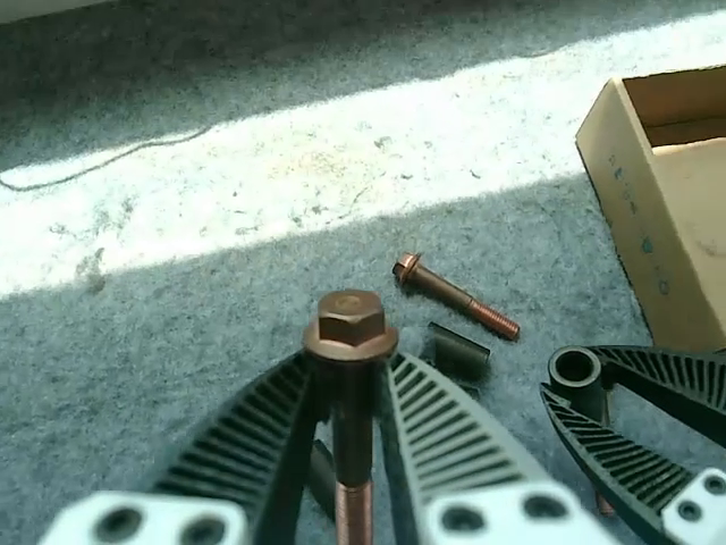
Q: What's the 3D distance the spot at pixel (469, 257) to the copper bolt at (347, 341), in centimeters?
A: approx. 19.6 centimetres
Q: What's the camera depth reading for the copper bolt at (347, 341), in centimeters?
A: approx. 11.0 centimetres
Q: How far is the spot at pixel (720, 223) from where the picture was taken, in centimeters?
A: approx. 29.7 centimetres
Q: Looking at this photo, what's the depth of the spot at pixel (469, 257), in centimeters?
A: approx. 29.3 centimetres
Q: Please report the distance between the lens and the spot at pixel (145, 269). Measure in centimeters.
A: approx. 29.4 centimetres
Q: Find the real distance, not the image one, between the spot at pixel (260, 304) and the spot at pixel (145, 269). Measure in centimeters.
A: approx. 7.1 centimetres
